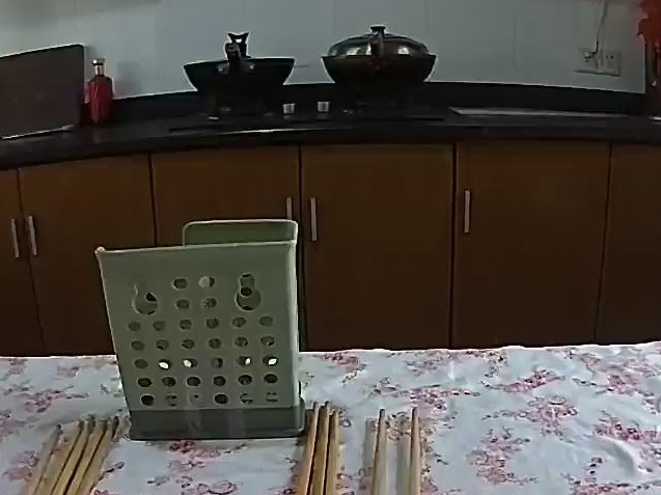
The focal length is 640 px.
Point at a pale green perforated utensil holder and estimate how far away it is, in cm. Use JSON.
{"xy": [207, 329], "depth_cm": 40.3}
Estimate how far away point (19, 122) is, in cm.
181.9
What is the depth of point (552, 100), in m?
1.951
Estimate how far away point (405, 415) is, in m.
0.466
